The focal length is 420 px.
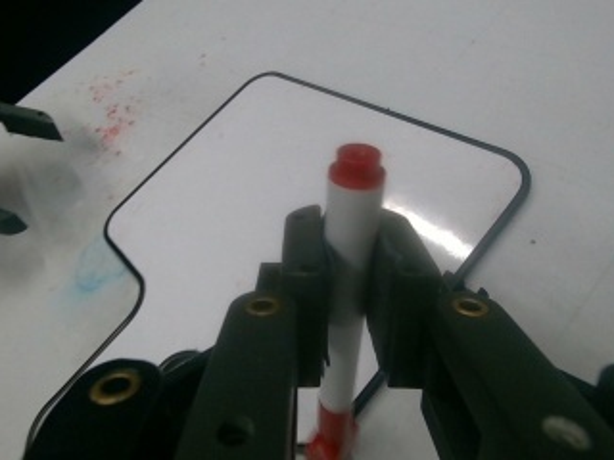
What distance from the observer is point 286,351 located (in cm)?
6.2

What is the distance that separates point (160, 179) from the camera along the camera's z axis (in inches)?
10.78

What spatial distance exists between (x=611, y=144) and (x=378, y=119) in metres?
0.109

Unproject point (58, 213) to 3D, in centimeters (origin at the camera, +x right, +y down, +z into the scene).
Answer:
(-18.1, -1.2, 30.3)

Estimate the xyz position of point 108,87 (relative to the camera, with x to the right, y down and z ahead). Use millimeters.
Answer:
(-183, -132, 383)

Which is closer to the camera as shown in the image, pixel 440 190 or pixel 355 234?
pixel 355 234

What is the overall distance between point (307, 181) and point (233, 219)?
0.046 metres

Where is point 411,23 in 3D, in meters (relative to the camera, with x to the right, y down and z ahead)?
(0.069, -0.136, 0.273)

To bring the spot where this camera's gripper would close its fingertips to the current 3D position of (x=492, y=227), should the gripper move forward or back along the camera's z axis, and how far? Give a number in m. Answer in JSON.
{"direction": "forward", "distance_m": 0.062}

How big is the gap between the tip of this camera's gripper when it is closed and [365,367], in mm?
68

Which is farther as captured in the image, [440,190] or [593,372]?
[440,190]

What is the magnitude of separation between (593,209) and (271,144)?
0.168 meters

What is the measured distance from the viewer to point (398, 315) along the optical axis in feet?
0.257

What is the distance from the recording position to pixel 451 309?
0.072m

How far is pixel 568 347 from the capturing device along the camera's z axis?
0.143 m

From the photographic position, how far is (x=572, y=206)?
170mm

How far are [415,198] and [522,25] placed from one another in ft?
0.430

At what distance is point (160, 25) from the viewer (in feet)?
1.362

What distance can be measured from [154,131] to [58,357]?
0.170 m

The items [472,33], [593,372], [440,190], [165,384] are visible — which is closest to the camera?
[165,384]

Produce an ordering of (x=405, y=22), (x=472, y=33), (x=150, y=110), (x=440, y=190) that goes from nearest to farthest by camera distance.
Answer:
(x=440, y=190), (x=472, y=33), (x=405, y=22), (x=150, y=110)

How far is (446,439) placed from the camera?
68 mm

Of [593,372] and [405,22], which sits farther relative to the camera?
[405,22]

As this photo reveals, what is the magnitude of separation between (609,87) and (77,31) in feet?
2.384

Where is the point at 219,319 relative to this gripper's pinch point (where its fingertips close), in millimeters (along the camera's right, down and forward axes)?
(-51, 34, 85)

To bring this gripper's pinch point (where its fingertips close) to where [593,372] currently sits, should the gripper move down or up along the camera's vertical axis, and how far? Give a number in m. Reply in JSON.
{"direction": "down", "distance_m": 0.039}

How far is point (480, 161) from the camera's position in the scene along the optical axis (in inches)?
7.62
